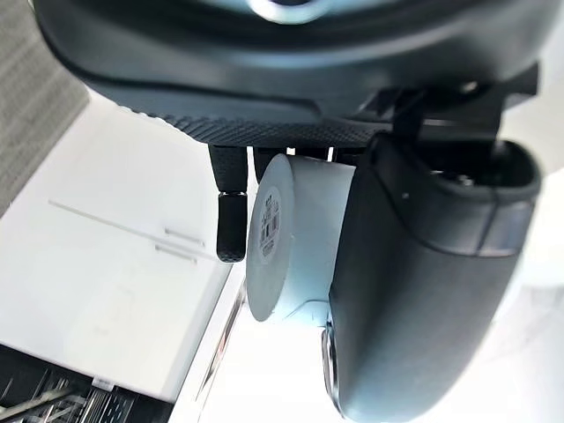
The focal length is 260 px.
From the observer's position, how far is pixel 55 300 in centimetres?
77.4

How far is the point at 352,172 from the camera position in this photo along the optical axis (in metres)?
0.093

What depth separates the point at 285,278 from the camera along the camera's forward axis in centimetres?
7.8

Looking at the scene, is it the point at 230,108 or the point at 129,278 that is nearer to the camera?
the point at 230,108

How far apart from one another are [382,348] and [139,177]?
1053 millimetres

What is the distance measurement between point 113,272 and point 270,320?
3.050ft

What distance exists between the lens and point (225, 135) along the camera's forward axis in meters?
0.090

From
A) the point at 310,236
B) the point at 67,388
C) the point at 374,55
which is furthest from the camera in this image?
the point at 67,388

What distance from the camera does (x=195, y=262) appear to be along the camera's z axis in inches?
33.92

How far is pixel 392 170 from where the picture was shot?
47mm

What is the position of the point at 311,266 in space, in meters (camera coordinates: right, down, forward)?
(0.005, 0.012, 0.078)

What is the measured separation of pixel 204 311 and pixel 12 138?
79.1 centimetres

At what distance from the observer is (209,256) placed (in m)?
0.873

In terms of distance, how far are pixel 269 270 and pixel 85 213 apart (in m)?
1.028

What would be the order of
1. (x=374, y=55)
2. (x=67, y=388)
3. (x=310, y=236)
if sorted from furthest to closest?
(x=67, y=388) → (x=310, y=236) → (x=374, y=55)

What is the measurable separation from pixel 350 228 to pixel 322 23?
3.9 centimetres

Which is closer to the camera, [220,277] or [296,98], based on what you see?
[296,98]

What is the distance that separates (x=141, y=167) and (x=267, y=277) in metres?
1.022

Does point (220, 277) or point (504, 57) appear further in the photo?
point (220, 277)

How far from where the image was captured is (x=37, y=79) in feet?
2.561

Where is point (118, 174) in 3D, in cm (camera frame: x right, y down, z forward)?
(-61.6, -17.6, 91.7)

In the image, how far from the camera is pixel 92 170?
35.85 inches

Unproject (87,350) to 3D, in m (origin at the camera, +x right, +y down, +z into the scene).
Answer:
(-0.594, 0.360, 0.748)
